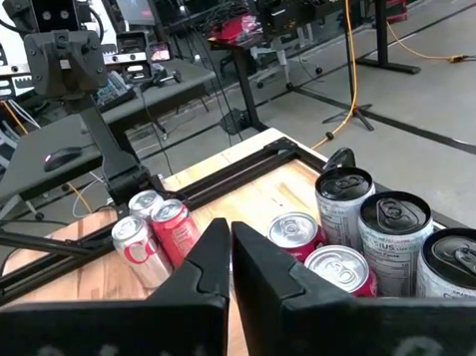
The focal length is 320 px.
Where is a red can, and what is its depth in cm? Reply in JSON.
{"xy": [176, 230], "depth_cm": 51.0}
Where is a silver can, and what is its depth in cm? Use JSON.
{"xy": [138, 247], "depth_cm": 50.7}
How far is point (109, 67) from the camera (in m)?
0.372
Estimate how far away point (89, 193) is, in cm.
280.0
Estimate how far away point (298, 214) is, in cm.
35.6
